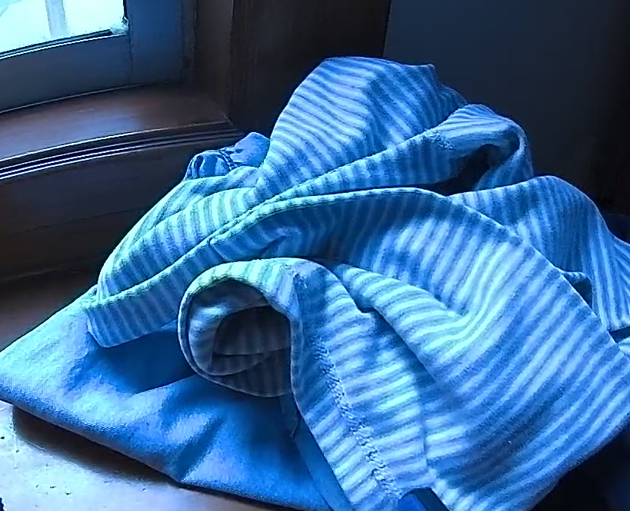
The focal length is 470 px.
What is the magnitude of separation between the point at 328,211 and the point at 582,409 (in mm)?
127

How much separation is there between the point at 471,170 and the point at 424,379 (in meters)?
0.11

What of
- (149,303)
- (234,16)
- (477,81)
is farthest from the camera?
(477,81)

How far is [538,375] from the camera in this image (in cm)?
15.5

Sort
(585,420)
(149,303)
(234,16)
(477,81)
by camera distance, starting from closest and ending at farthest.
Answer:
(585,420) → (149,303) → (234,16) → (477,81)

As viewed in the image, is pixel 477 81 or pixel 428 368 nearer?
pixel 428 368

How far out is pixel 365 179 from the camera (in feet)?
0.67

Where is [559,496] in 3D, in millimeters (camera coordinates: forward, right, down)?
(221, 149, 125)

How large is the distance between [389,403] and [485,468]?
0.150 ft

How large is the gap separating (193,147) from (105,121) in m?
0.07

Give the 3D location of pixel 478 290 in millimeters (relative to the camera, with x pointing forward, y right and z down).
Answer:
(175, 64, 11)

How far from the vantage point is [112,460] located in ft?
0.67

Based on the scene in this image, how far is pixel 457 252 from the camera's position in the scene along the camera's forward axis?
0.18 metres

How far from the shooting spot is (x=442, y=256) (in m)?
0.19

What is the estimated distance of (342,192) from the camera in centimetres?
19.8

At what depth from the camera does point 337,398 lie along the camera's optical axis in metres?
0.17

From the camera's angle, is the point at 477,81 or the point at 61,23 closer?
the point at 61,23

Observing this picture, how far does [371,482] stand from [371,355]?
0.155ft

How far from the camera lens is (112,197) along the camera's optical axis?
307mm

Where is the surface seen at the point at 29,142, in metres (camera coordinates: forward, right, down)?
(0.289, -0.196, -0.090)

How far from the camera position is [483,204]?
0.19 m

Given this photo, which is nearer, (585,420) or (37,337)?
(585,420)

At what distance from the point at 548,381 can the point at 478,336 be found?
32 millimetres
